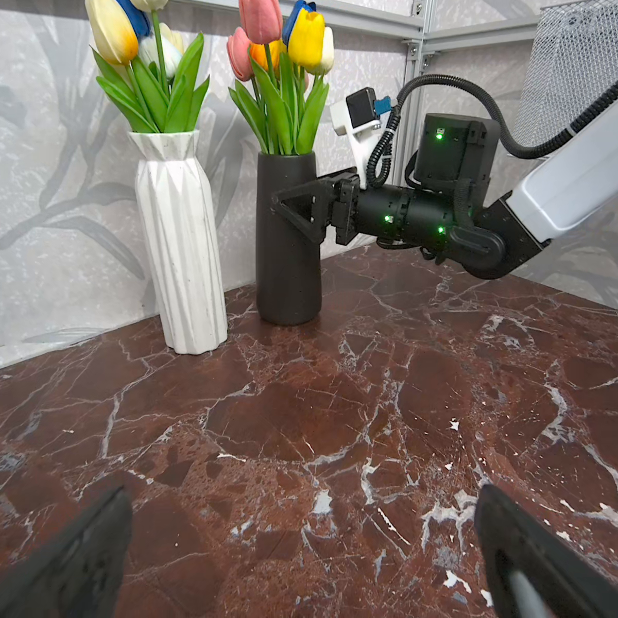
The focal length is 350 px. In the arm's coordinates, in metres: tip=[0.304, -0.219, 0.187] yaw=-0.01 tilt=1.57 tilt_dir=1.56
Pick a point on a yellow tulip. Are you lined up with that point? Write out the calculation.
Yellow tulip: pixel (110, 24)
Spot straight below the gripper: below the picture
Gap right in the picture ≈ -0.151 m
Gap up in the picture ≈ 0.288 m
Picture right, in the arm's axes = (cos(yaw), sin(yaw)) = (cos(-0.01), sin(-0.01)) = (1.000, -0.010)
Picture up, in the arm's axes = (-sin(yaw), cos(yaw)) = (0.010, 1.000)
Move = gap right × picture right + gap up × picture up = -0.151 × (1.000, -0.010) + 0.288 × (0.010, 1.000) = (-0.148, 0.290) m
Target = tip + move = (0.304, -0.219) + (-0.148, 0.290) = (0.156, 0.071) m
Length of the move = √((-0.148)² + 0.290²) = 0.326 m
Lined up (within 0.02 m)? 0.326 ≥ 0.02, so no
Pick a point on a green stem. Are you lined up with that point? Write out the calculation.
Green stem: pixel (155, 29)
Spot straight below the gripper: below the picture
Gap right in the picture ≈ -0.127 m
Gap up in the picture ≈ 0.324 m
Picture right, in the arm's axes = (cos(yaw), sin(yaw)) = (cos(-0.01), sin(-0.01)) = (1.000, -0.010)
Picture up, in the arm's axes = (-sin(yaw), cos(yaw)) = (0.010, 1.000)
Move = gap right × picture right + gap up × picture up = -0.127 × (1.000, -0.010) + 0.324 × (0.010, 1.000) = (-0.124, 0.325) m
Target = tip + move = (0.304, -0.219) + (-0.124, 0.325) = (0.180, 0.106) m
Length of the move = √((-0.124)² + 0.325²) = 0.348 m
Lined up (within 0.02 m)? 0.348 ≥ 0.02, so no
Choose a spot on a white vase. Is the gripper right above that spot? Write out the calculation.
White vase: pixel (172, 183)
Spot straight below the gripper: below the picture
Gap right in the picture ≈ -0.130 m
Gap up in the picture ≈ 0.310 m
Picture right, in the arm's axes = (cos(yaw), sin(yaw)) = (cos(-0.01), sin(-0.01)) = (1.000, -0.010)
Picture up, in the arm's axes = (-sin(yaw), cos(yaw)) = (0.010, 1.000)
Move = gap right × picture right + gap up × picture up = -0.130 × (1.000, -0.010) + 0.310 × (0.010, 1.000) = (-0.127, 0.311) m
Target = tip + move = (0.304, -0.219) + (-0.127, 0.311) = (0.177, 0.092) m
Length of the move = √((-0.127)² + 0.311²) = 0.336 m
Lined up (within 0.02 m)? 0.336 ≥ 0.02, so no
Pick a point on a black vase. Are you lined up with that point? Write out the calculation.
Black vase: pixel (289, 271)
Spot straight below the gripper: below the picture
Gap right in the picture ≈ -0.015 m
Gap up in the picture ≈ 0.376 m
Picture right, in the arm's axes = (cos(yaw), sin(yaw)) = (cos(-0.01), sin(-0.01)) = (1.000, -0.010)
Picture up, in the arm's axes = (-sin(yaw), cos(yaw)) = (0.010, 1.000)
Move = gap right × picture right + gap up × picture up = -0.015 × (1.000, -0.010) + 0.376 × (0.010, 1.000) = (-0.011, 0.376) m
Target = tip + move = (0.304, -0.219) + (-0.011, 0.376) = (0.293, 0.157) m
Length of the move = √((-0.011)² + 0.376²) = 0.376 m
Lined up (within 0.02 m)? 0.376 ≥ 0.02, so no
